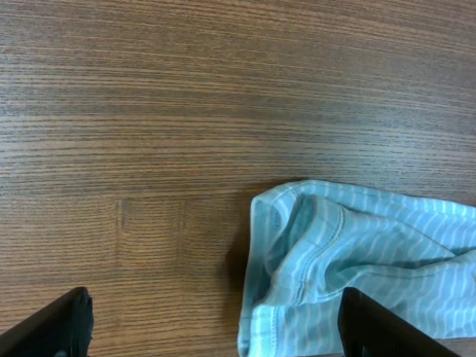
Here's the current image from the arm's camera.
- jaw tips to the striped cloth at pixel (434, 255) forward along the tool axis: 5.0 in.
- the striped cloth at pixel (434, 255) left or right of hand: Right.
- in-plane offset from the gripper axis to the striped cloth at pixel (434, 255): Right: 6.3 in, down: 3.2 in.
